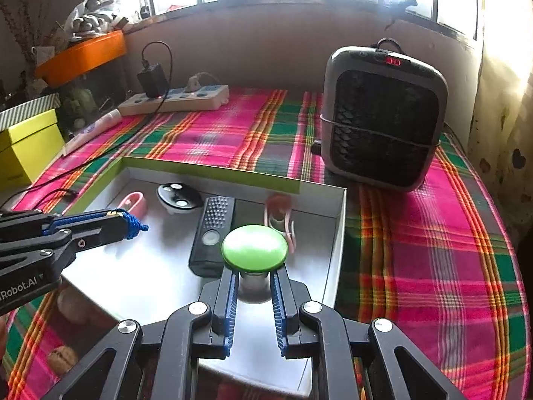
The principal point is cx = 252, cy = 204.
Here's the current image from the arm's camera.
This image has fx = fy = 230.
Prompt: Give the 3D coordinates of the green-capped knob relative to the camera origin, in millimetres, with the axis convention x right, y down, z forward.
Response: [1, 21, 111]

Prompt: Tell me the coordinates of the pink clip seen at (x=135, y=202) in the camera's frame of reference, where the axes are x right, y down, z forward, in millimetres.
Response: [-117, -2, 213]

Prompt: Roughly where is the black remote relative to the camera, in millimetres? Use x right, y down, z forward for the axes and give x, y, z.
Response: [-30, 38, 150]

